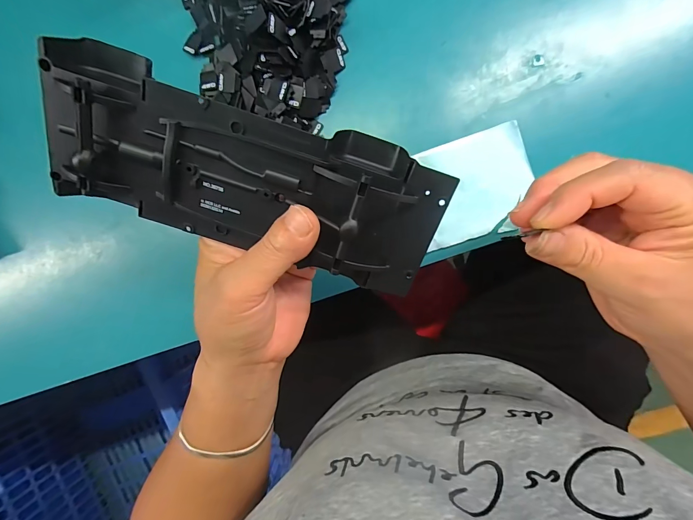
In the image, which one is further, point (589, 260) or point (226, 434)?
point (226, 434)

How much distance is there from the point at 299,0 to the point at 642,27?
0.23 metres

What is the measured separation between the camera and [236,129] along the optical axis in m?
0.16

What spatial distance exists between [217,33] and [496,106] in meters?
0.21

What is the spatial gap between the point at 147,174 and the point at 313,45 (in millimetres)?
145

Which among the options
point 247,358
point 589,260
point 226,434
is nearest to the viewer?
point 589,260

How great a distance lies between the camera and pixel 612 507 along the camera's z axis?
0.16 m

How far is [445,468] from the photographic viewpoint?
0.20 meters

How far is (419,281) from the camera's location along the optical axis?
510 millimetres

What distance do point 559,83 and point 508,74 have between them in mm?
35

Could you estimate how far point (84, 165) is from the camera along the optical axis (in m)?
0.16

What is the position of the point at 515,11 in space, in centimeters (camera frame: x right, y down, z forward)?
(11.6, -17.0, 23.3)

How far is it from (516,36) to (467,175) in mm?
100

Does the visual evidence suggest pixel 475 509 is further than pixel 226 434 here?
No

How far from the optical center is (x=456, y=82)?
242 mm

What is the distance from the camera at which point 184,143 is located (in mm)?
161

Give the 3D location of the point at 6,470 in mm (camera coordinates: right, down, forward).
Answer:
(-808, 499, 808)

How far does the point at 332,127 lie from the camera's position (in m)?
0.25

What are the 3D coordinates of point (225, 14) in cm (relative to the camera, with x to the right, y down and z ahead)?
(-8.6, -17.3, 24.0)

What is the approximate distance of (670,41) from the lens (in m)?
0.23

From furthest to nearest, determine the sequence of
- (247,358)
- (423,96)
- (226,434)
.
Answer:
(423,96)
(226,434)
(247,358)

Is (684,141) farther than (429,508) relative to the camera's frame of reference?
Yes

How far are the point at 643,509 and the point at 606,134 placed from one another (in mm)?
219
